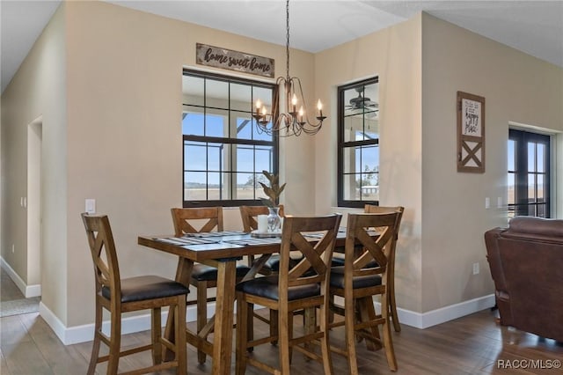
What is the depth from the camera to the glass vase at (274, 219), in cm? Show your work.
Opposite edges: (274, 206), (274, 232)
Physical span parallel to the image plane ≈ 19.2 cm
Span in the image = 232 - 206 = 26 px
Focal length ≈ 450 px
Depth = focal length · physical span / span in the image = 450 · 19.2 / 26 = 332.3 cm
